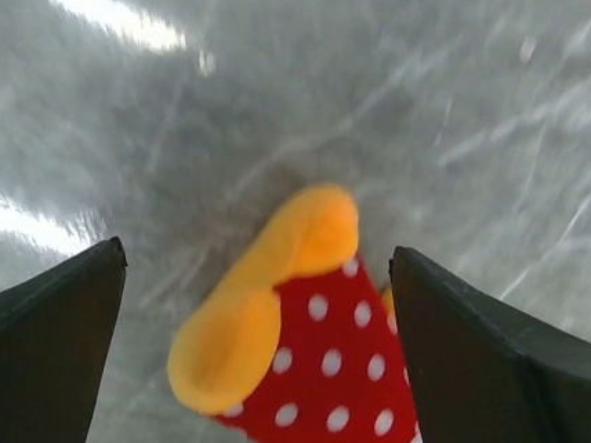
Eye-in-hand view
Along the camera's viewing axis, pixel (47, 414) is 102 mm out.
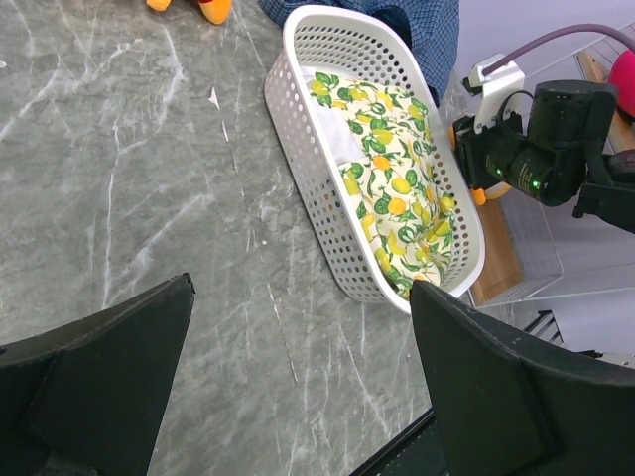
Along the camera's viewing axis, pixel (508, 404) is 73 mm out.
